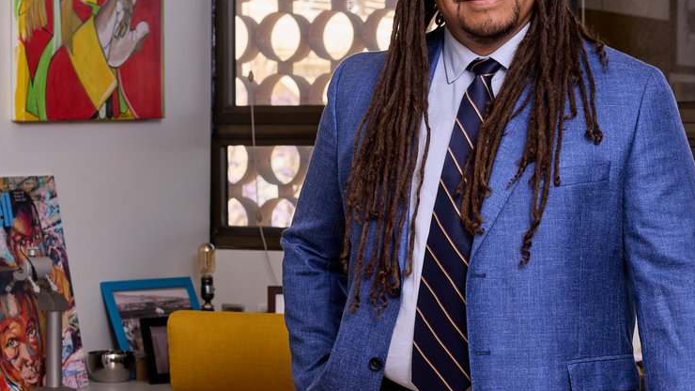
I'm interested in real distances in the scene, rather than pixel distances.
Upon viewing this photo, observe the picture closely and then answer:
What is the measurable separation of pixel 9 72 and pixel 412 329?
1738mm

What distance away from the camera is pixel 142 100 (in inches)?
140

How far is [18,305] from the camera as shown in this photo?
10.3 feet

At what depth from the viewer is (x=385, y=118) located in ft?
6.23

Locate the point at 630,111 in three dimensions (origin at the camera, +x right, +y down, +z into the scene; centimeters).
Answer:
(36, -11, 174)

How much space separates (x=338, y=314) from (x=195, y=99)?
6.22ft

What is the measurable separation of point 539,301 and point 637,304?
0.45ft

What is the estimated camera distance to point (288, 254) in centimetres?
207

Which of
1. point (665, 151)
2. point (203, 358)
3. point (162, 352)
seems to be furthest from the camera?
point (162, 352)

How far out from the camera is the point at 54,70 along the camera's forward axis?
329 centimetres

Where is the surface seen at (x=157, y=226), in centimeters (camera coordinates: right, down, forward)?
(-51, 9, 368)

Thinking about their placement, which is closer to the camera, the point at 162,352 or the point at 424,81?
the point at 424,81

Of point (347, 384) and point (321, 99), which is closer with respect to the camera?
point (347, 384)

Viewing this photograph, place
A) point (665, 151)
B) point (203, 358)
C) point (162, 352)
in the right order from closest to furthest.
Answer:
1. point (665, 151)
2. point (203, 358)
3. point (162, 352)

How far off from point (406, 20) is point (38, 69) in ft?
5.05

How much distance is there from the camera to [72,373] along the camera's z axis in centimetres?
326

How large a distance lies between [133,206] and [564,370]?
2078 millimetres

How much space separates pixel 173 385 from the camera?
2896 mm

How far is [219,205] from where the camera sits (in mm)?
3881

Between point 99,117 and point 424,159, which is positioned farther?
point 99,117

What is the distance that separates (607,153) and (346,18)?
2.05 m

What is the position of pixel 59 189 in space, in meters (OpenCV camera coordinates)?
(-0.71, -0.01, 3.35)

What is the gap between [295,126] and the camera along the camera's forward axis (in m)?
3.77
